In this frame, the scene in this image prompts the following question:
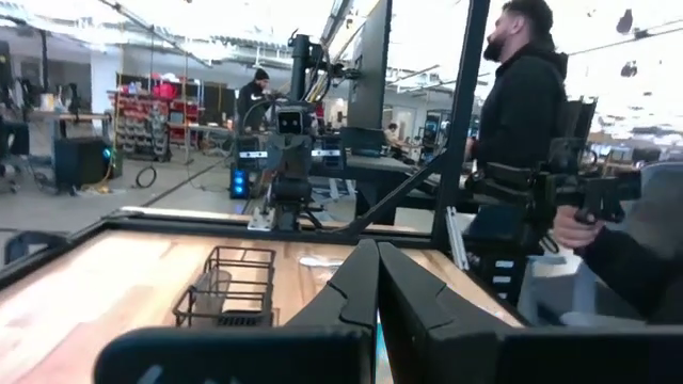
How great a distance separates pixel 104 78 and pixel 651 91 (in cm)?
520.0

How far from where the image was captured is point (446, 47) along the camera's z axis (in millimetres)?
3638

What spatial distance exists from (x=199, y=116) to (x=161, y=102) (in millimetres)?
448

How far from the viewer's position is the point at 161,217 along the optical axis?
0.652 meters

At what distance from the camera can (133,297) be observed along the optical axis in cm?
40.9

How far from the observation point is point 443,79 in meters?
3.732

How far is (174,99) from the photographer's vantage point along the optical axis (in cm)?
393.7

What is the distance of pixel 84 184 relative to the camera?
10.752ft

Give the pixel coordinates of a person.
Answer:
(524, 139)

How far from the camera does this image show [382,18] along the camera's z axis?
1197 mm

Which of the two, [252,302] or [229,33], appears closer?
[252,302]

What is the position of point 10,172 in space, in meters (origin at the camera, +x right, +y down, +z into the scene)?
(-3.094, -0.212, 3.166)

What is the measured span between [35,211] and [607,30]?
4.690m

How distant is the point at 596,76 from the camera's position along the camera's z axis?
2766mm

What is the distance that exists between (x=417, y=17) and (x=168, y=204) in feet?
9.930

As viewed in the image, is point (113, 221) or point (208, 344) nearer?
point (208, 344)

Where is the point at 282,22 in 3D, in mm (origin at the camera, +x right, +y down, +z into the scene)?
(-693, -1916, 3822)

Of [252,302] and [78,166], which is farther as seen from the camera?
[78,166]
